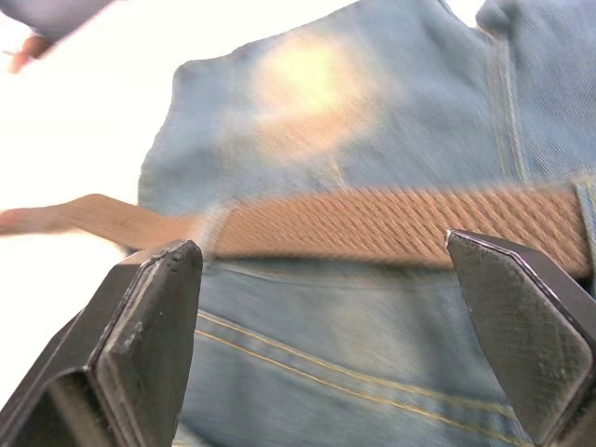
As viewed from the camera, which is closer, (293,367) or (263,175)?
(293,367)

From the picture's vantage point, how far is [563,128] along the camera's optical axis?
5.93 inches

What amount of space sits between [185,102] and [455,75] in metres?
0.230

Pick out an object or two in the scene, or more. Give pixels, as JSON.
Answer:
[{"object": "belt", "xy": [372, 224]}]

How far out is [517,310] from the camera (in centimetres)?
7.1

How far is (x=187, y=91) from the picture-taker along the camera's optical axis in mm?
342

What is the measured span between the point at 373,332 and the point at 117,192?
0.790 ft

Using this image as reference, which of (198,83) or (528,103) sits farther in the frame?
(198,83)

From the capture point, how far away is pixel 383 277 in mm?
143

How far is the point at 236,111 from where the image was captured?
286mm

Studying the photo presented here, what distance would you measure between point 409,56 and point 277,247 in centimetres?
15.5

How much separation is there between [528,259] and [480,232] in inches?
2.58

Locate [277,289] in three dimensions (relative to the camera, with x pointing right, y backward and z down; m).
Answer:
(-0.008, -0.165, 0.031)

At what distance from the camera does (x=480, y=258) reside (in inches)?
3.33

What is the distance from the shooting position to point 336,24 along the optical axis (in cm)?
29.7

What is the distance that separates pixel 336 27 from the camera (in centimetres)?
29.4

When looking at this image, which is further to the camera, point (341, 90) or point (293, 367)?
point (341, 90)

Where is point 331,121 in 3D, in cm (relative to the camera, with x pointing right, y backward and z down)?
(2.3, -22.7, -6.0)
